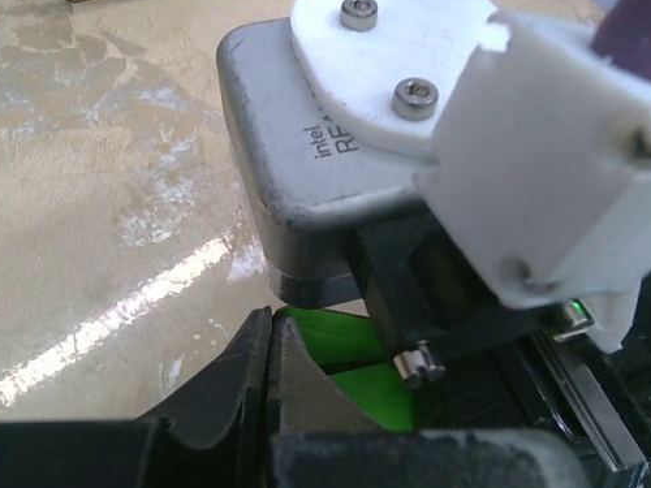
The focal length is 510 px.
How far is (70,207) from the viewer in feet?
0.729

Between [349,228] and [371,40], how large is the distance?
0.094ft

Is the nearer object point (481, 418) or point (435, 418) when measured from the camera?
point (481, 418)

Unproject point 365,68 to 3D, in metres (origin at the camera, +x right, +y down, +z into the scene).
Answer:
(0.005, -0.023, 0.068)

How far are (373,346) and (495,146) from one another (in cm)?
12.6

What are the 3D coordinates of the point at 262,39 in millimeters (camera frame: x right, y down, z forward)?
(-9, -31, 75)

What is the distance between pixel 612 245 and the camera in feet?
0.127

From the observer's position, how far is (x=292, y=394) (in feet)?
0.281

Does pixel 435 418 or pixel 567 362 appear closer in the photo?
pixel 567 362

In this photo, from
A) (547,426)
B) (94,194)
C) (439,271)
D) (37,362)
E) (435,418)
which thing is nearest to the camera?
(439,271)

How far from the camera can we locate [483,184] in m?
0.045

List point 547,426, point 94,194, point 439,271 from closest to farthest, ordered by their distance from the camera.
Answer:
point 439,271
point 547,426
point 94,194

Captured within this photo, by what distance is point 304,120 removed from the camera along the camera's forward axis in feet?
0.218

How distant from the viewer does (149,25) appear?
0.282 m

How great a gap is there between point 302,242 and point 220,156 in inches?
8.68

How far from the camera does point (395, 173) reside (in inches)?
2.41

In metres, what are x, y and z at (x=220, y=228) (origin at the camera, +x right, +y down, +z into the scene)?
(-0.053, -0.008, 0.253)

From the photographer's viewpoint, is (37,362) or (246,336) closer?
(246,336)

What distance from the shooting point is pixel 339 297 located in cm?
7.5

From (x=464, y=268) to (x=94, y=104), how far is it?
24.4 centimetres

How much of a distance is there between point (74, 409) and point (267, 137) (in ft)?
0.574

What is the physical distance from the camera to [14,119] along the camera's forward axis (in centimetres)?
22.6

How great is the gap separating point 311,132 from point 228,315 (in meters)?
0.183
